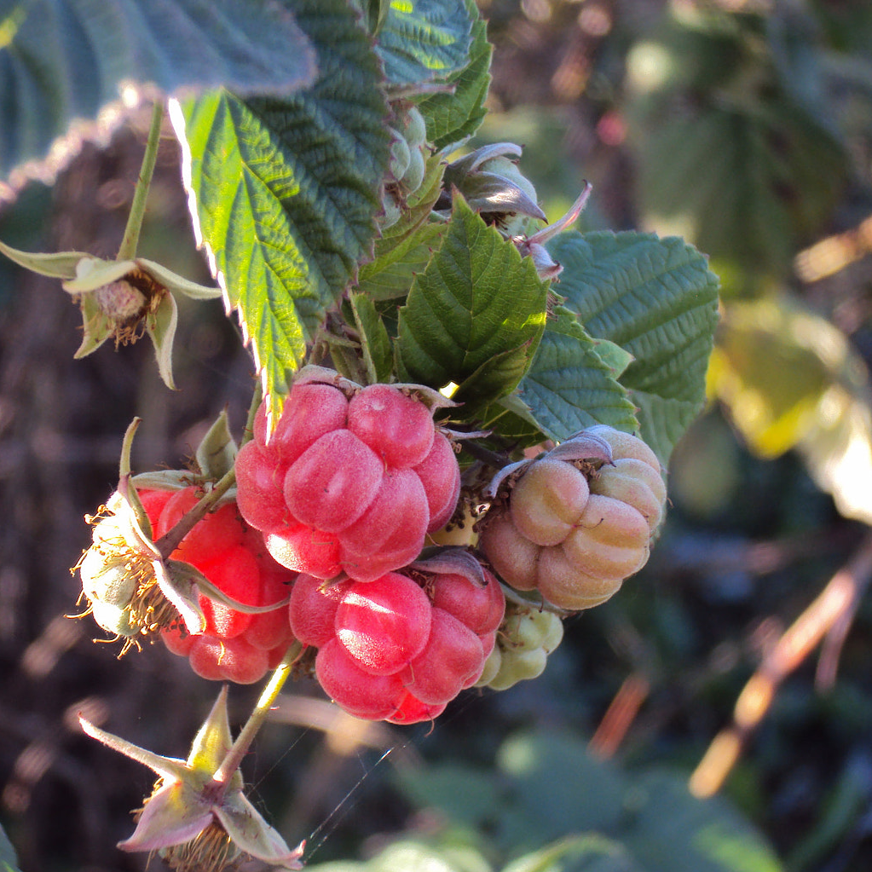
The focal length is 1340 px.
Edge to edge, how wide is the pale unripe raspberry @ 578,520?
0.6 inches
How far is the plant stem @ 141,187 from me, looking through this camera?
4.1 inches
The star-shaped calyx @ 200,804 length?
0.9 inches
Guess how far the star-shaped calyx @ 200,804 is from the lens.
4.5 inches
the red raspberry @ 348,477 broader than 2 inches
no
